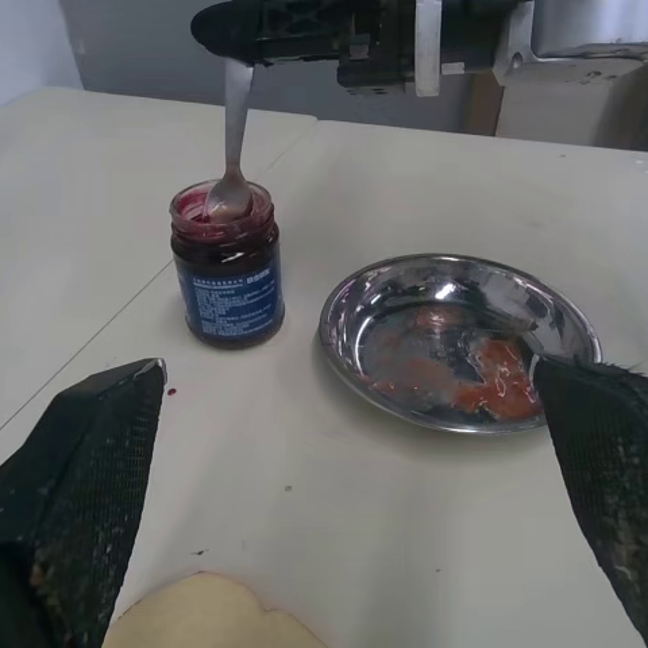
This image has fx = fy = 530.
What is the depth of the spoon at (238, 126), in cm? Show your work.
Real span ≈ 7.5 cm
Edges: (225, 222), (248, 65)
Apparent span = √((248 − 225)² + (222 − 65)²) = 159 px
Depth = focal length × real span / apparent span = 530 × 7.5 / 159 = 25.0 cm
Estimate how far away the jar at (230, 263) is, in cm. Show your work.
Real span ≈ 5.4 cm
Edges: (176, 268), (278, 260)
Apparent span = √((278 − 176)² + (268 − 260)²) = 102 px
Depth = focal length × real span / apparent span = 530 × 5.4 / 102 = 28.1 cm
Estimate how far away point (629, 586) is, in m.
0.072
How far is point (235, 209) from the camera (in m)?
0.275
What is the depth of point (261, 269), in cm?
28.0
